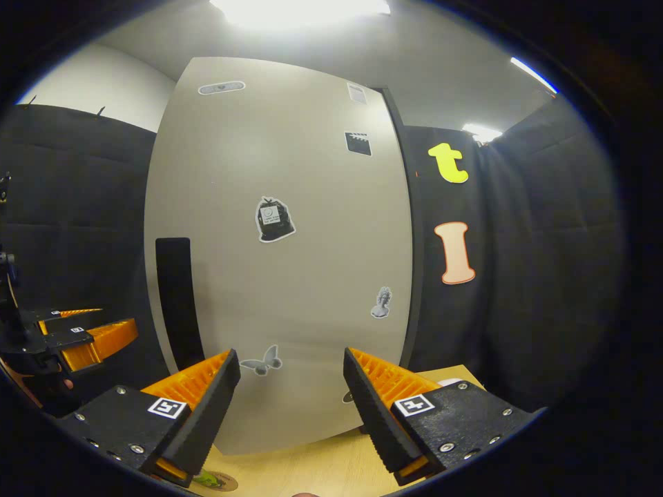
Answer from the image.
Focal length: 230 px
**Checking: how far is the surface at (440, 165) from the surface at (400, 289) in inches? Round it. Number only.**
39

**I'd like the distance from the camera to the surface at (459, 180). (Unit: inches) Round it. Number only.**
38

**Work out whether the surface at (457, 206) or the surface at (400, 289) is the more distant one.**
surface at (457, 206)

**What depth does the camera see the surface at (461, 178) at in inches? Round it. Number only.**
38

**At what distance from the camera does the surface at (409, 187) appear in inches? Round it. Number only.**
14

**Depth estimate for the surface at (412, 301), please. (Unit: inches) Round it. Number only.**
13

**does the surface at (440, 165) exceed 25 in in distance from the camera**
yes

